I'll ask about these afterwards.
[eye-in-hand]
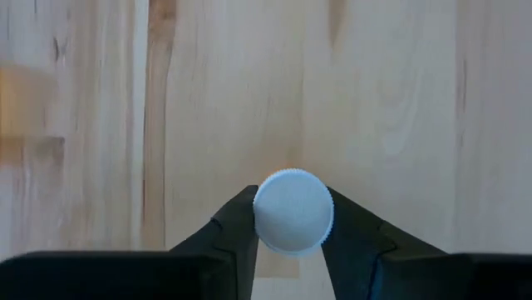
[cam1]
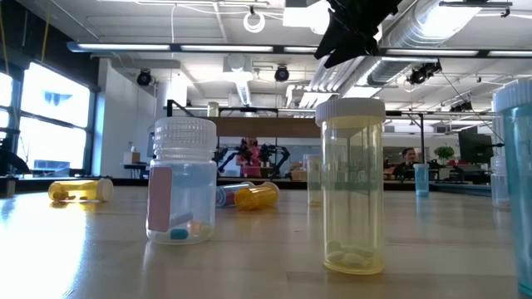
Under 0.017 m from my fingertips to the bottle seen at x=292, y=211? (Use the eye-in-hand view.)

No

